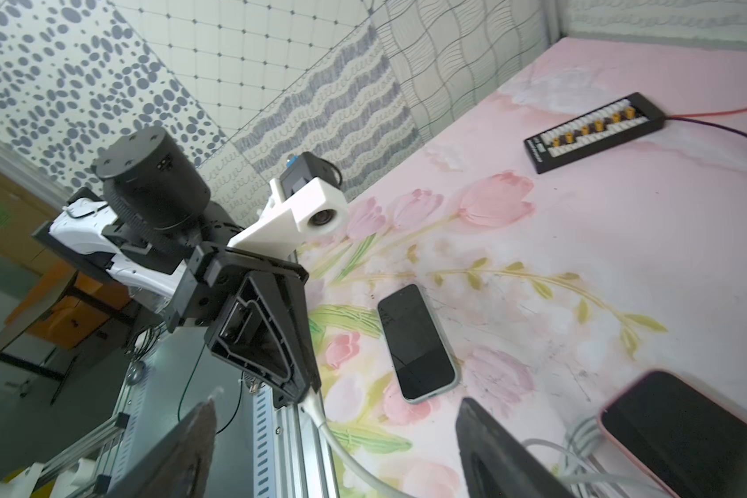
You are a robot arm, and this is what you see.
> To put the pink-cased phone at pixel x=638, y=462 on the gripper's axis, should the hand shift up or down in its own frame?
down
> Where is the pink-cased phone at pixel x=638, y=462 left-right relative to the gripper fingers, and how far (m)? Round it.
0.23 to the right
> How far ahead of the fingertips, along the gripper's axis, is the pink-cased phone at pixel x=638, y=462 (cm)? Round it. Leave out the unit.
7
